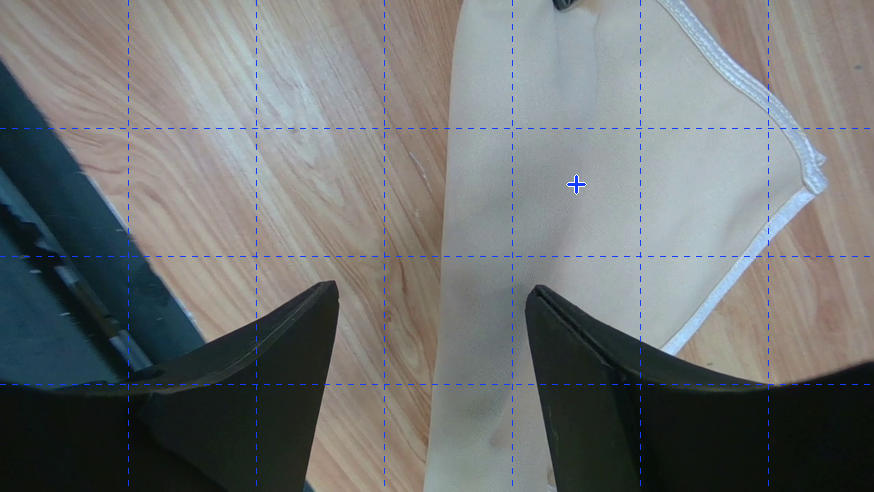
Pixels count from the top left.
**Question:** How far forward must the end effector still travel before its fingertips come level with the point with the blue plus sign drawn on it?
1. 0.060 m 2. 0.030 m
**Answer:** 1

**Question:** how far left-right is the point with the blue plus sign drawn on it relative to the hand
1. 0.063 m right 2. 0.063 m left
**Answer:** 1

